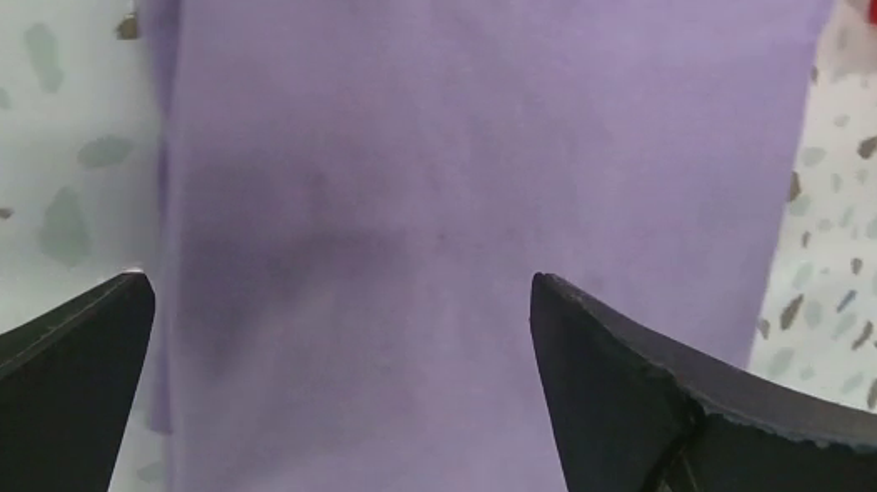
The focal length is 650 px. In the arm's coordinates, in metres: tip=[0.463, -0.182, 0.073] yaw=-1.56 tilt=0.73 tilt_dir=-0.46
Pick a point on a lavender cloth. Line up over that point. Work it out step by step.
Lavender cloth: at (491, 52)
Where the gripper would land: (286, 234)
Offset right in the picture ≈ 0.068 m
Offset up in the picture ≈ 0.051 m
Picture right, in the arm's axes = (cos(yaw), sin(yaw)) = (cos(-1.56), sin(-1.56)) = (0.011, -1.000)
Picture up, in the arm's axes = (-sin(yaw), cos(yaw)) = (1.000, 0.011)
Move = offset right × picture right + offset up × picture up = 0.068 × (0.011, -1.000) + 0.051 × (1.000, 0.011) = (0.052, -0.067) m
Target = tip + move = (0.463, -0.182) + (0.052, -0.067) = (0.515, -0.249) m
Length of the move = √(0.052² + (-0.067)²) = 0.085 m
Lined up before moving (within 0.02 m)? 0.085 ≥ 0.02, so no
